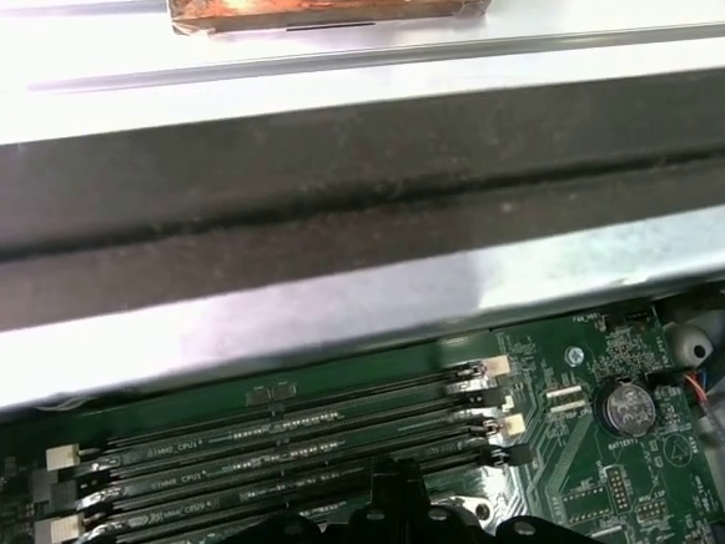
Prompt: For the log: distance between the spot at 628,477 and the spot at 255,8? Report lengths in metres. Round it. Tell me briefly.
Response: Roughly 0.26 metres.

Prompt: Which is farther out, the spot at 404,510 or the spot at 243,518? Tell me briefly.
Response: Farther: the spot at 243,518

Prompt: Find out if the spot at 628,477 is farther than 0.1 metres from the camera
Response: yes

Prompt: which of the spot at 681,44 and the spot at 301,466 does the camera see from farther away
Answer in a sentence.
Response: The more distant is the spot at 681,44.

Prompt: In this picture, how far from the camera is the spot at 87,100? Report lengths in metres. Round it. Tell me briefly.
Response: 0.22 metres.

Prompt: Estimate the distance between the camera and the spot at 255,8. Report lengths in metres. Round it. Answer in a sentence.
Response: That's 0.23 metres.

Prompt: what's the real distance the spot at 681,44 to the spot at 301,466
Report lengths in metres. Round it. Tell me briefly.
Response: Estimated: 0.29 metres.

